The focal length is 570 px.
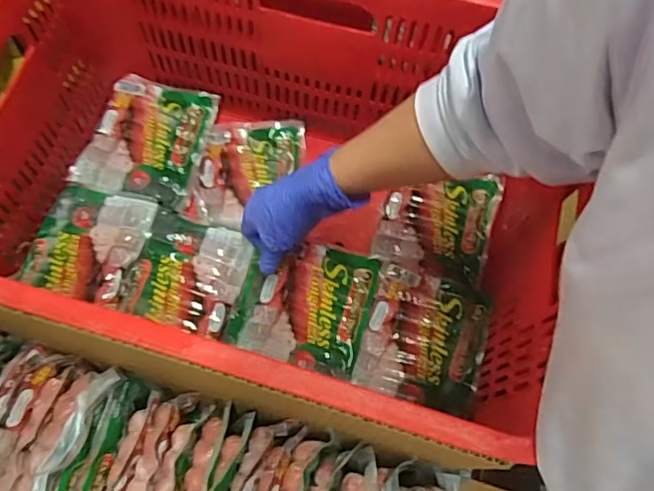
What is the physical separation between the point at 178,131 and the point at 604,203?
52.3 cm

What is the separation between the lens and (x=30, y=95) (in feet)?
1.73

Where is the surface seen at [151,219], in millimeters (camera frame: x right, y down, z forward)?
(-186, -28, 587)

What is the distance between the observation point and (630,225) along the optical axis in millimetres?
226

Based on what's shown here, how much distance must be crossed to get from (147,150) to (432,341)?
0.38 metres

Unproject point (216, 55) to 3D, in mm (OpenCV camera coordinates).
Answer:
(-121, -209, 617)

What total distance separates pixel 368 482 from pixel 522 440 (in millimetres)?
161

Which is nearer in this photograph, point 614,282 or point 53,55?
point 614,282

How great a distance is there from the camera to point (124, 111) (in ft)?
2.16

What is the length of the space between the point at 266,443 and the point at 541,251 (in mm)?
286

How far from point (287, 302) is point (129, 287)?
0.531 feet

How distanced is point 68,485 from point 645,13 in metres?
0.50

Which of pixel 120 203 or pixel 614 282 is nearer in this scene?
pixel 614 282

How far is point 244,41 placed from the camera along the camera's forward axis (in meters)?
0.59

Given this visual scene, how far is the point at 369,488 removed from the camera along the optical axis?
458 mm

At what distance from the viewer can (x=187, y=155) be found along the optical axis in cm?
65.1

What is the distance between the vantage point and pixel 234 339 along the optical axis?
1.940 ft

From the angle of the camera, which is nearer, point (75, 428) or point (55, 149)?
point (75, 428)

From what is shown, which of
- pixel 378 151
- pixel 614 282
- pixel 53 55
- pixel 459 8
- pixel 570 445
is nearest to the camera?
pixel 614 282

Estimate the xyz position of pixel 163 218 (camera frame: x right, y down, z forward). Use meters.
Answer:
(-0.177, -0.030, 0.602)

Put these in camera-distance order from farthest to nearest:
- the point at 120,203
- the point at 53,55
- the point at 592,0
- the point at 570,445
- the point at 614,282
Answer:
the point at 120,203
the point at 53,55
the point at 570,445
the point at 614,282
the point at 592,0

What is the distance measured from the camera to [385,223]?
0.66 m

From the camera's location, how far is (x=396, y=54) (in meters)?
0.55
